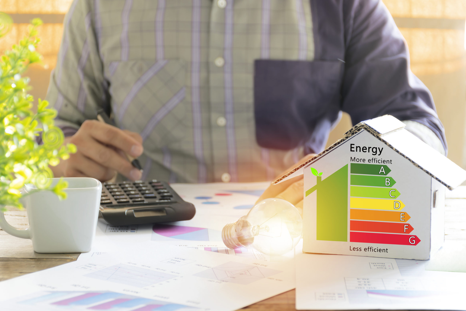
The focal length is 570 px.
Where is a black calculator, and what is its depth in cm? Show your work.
Location: (143, 203)
Edges: (100, 200), (194, 207)
Size in pixels = √((194 − 100)² + (207 − 200)²) = 94 px
True size ≈ 10.5 cm
Distance from the camera = focal length × true size / size in pixels = 570 × 10.5 / 94 = 63.7 cm
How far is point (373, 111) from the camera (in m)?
0.933
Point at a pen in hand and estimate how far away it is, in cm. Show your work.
Location: (108, 121)
Edges: (98, 109), (141, 172)
Size in pixels = √((141 − 98)² + (172 − 109)²) = 76 px
True size ≈ 12.6 cm
Distance from the camera = focal length × true size / size in pixels = 570 × 12.6 / 76 = 94.5 cm
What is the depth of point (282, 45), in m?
0.942
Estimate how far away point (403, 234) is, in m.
0.519
